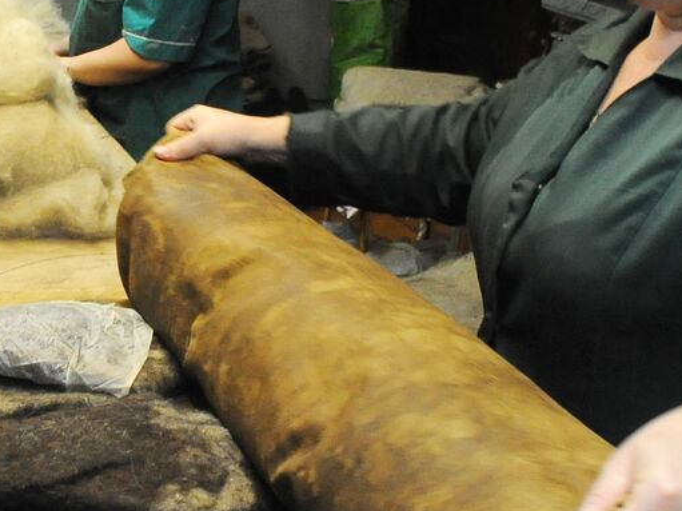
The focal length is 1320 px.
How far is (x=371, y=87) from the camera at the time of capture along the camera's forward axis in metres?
4.73

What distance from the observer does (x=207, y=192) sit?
5.59 ft

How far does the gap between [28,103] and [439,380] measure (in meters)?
1.52

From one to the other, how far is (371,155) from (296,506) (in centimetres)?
71

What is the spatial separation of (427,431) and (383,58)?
5.36 m

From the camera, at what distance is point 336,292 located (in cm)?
140

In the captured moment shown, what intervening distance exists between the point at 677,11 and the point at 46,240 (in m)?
1.44

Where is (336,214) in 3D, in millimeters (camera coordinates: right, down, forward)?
(-20, -149, 4827)

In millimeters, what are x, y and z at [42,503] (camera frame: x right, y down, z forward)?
(-290, 242, 1260)

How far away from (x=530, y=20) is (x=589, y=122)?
5.99m

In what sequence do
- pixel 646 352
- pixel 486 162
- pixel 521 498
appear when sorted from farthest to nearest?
pixel 486 162 → pixel 646 352 → pixel 521 498

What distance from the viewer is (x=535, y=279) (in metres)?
1.41

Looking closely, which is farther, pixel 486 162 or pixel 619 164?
pixel 486 162

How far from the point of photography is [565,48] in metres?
1.65

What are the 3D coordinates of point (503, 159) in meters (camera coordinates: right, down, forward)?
(0.18, -0.11, 1.55)

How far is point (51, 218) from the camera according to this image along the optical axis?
8.27 feet

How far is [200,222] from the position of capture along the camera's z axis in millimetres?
1617

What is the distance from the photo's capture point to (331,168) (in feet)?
6.06

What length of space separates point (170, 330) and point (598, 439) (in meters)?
0.60

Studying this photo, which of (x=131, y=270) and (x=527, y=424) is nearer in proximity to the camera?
(x=527, y=424)

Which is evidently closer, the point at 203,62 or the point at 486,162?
the point at 486,162

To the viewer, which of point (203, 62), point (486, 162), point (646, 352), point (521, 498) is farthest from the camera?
point (203, 62)

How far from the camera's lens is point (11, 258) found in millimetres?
2407
